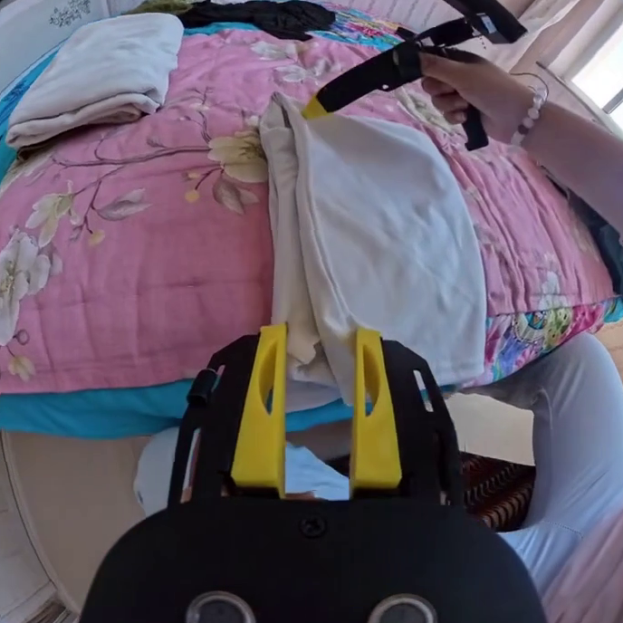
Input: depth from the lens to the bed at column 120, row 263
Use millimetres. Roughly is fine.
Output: ~174 mm
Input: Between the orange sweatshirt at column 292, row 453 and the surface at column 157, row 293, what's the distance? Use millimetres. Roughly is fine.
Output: orange sweatshirt not found
